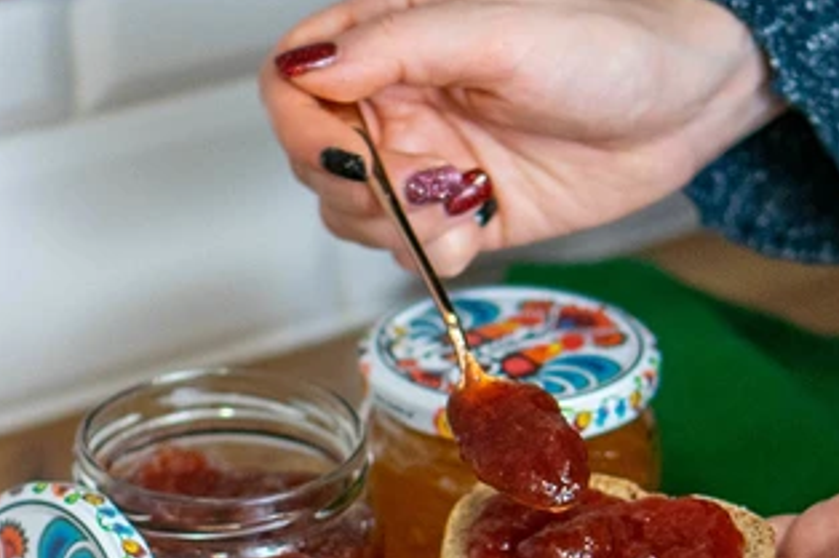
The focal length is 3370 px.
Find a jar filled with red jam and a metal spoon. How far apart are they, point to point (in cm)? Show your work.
Jar filled with red jam: at (247, 537), depth: about 88.4 cm
Metal spoon: at (487, 404), depth: about 89.8 cm
Difference across the image: about 7.2 cm
Depth difference = 89.8 - 88.4 = 1.4 cm
Distance = sqrt(difference across the image^2 + depth difference^2) = sqrt(7.2^2 + 1.4^2) = 7.3 cm
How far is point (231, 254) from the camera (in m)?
1.132
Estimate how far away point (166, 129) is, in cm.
109.3
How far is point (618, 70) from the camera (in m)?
0.968
